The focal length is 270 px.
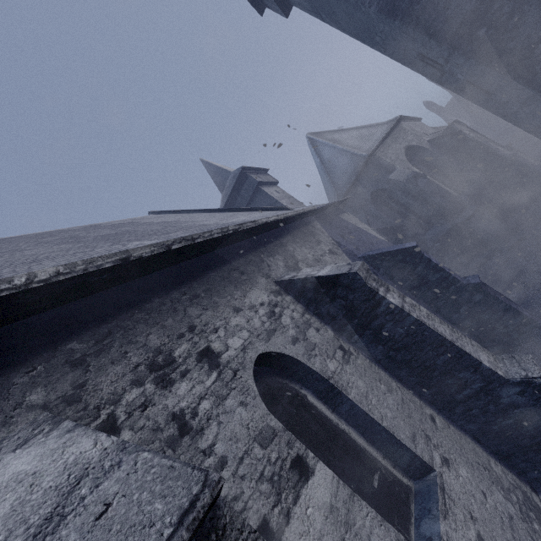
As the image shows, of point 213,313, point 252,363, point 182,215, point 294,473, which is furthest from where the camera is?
point 182,215

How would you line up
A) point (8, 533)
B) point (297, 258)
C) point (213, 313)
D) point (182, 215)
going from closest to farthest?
point (8, 533) → point (213, 313) → point (297, 258) → point (182, 215)

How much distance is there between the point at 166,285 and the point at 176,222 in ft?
17.3

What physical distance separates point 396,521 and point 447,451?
4.32 ft

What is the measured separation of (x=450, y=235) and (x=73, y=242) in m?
15.2

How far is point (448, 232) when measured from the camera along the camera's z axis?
1336 centimetres

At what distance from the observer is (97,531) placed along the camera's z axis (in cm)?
111

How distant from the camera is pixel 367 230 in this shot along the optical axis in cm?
1359

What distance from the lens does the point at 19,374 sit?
7.25 feet

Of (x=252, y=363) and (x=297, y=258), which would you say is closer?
(x=252, y=363)

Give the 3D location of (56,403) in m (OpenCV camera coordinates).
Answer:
(-1.73, 1.07, 2.18)

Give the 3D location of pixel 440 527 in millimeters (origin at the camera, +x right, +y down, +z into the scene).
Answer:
(1850, 2786, 2938)

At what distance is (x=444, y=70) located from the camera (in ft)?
28.3

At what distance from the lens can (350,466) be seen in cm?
341

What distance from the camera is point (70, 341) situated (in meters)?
2.60

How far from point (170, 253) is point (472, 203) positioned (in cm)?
1461

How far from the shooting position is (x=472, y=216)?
11773mm

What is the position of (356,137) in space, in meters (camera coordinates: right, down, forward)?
(4.83, -7.49, 15.22)

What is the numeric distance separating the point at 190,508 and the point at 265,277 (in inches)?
160

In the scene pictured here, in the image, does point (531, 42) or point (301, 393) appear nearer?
point (301, 393)

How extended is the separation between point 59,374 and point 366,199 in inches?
592

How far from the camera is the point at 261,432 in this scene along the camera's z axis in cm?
280

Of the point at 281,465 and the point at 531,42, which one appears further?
the point at 531,42
